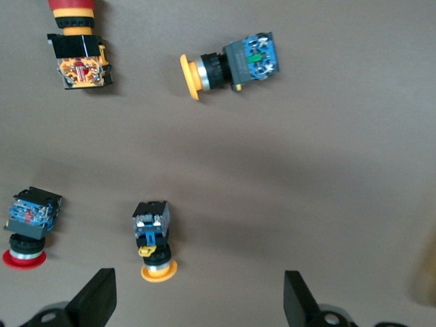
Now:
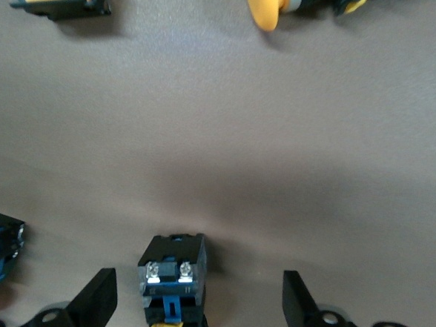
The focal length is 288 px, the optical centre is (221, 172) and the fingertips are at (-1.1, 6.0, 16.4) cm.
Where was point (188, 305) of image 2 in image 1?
[159, 236]
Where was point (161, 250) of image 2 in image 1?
[143, 209]
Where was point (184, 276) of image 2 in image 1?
[156, 222]
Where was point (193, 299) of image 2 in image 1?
[161, 234]
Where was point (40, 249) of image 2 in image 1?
[71, 212]
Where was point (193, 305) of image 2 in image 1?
[161, 236]
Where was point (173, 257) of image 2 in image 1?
[150, 213]
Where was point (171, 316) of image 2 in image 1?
[150, 242]
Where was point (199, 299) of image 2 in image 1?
[164, 233]
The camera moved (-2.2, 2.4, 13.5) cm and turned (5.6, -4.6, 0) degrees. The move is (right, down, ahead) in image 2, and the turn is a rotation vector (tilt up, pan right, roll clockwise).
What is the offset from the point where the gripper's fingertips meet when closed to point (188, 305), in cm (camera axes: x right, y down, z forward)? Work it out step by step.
In image 1: (159, 236)
Lens distortion: small
Without the rotation = (159, 236) rotated by (-5.6, 4.6, 0) degrees = (182, 265)
Shift in y = 265 − 305 = -40 px
Pixels from centre = 265 − 172 = 93 px
Depth = (focal length × move down − pixels from centre × move ahead) ÷ shift = (288 × 2.4 − 93 × 13.5) ÷ (-40) = (691.2 − 1255.5) ÷ (-40) = -564.3 ÷ (-40) = 14.1 cm
Right of the camera = (x − centre x) × depth ÷ focal length = (188 − 221) × 14.1 ÷ 288 = -1.6 cm
Down from the camera = (y − centre y) × depth ÷ focal length = (305 − 172) × 14.1 ÷ 288 = 6.5 cm
Offset = (right, down, depth) − fingertips = (-1.6, 6.5, 14.1) − (-1.1, 6.0, 16.4) = (-0.5, 0.5, -2.3) cm
Between the fingers? yes
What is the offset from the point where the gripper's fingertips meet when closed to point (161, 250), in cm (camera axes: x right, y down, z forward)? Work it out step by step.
In image 1: (143, 209)
Lens distortion: small
Without the rotation = (143, 209) rotated by (-5.6, 4.6, 0) degrees = (166, 237)
Shift in y = 237 − 250 = -13 px
Pixels from centre = 237 − 172 = 65 px
Depth = (focal length × move down − pixels from centre × move ahead) ÷ shift = (288 × 2.4 − 65 × 13.5) ÷ (-13) = (691.2 − 877.5) ÷ (-13) = -186.3 ÷ (-13) = 14.3 cm
Right of the camera = (x − centre x) × depth ÷ focal length = (161 − 221) × 14.3 ÷ 288 = -3.0 cm
Down from the camera = (y − centre y) × depth ÷ focal length = (250 − 172) × 14.3 ÷ 288 = 3.9 cm
Offset = (right, down, depth) − fingertips = (-3.0, 3.9, 14.3) − (-1.1, 6.0, 16.4) = (-1.9, -2.1, -2.1) cm
Between the fingers? no
